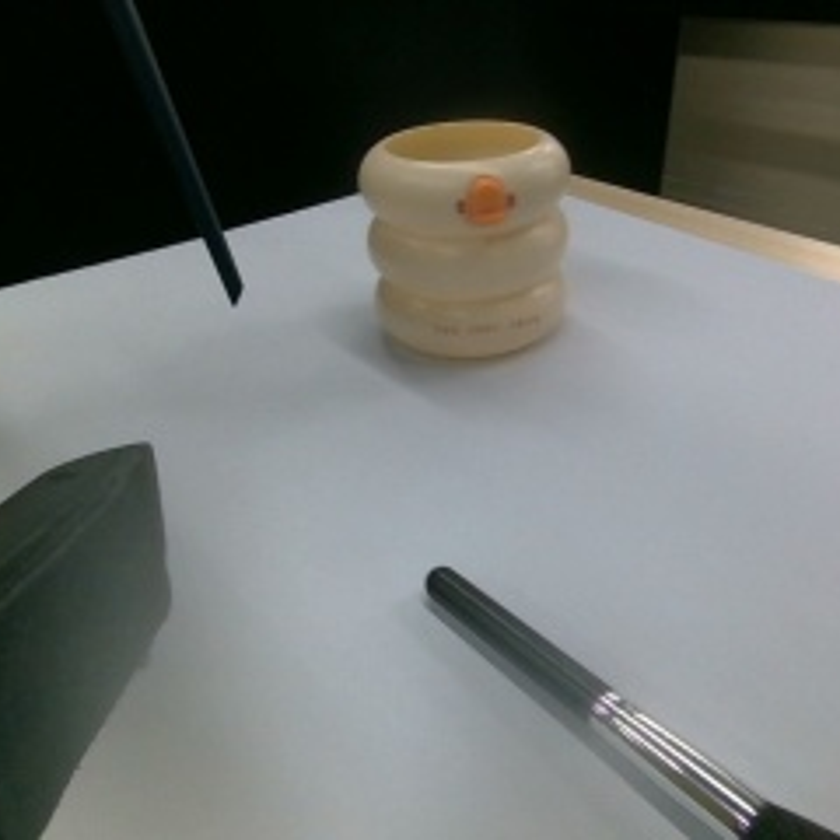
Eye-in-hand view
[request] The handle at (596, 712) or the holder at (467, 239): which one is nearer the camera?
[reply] The handle
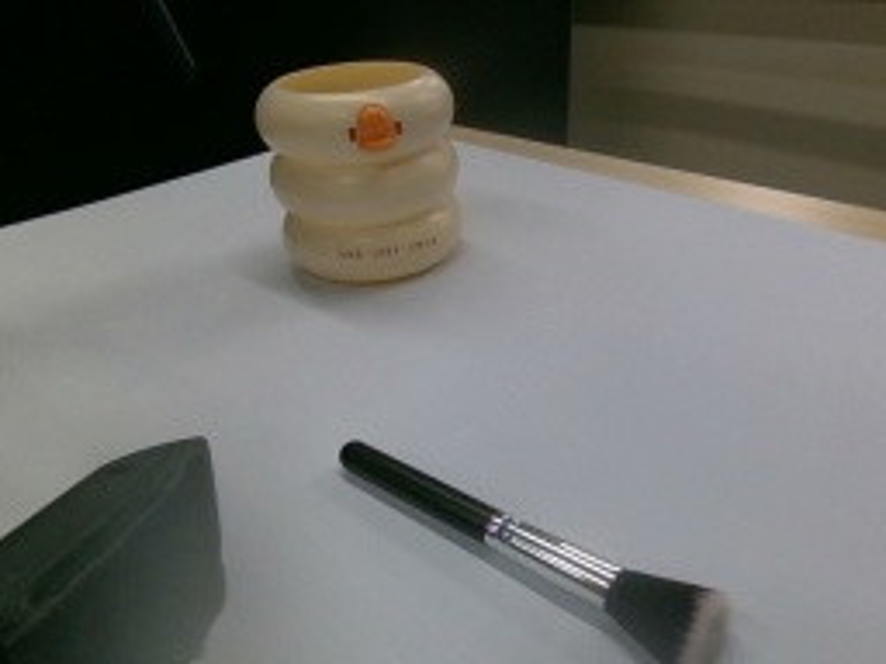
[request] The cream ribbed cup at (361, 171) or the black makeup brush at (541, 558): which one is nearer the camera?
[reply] The black makeup brush
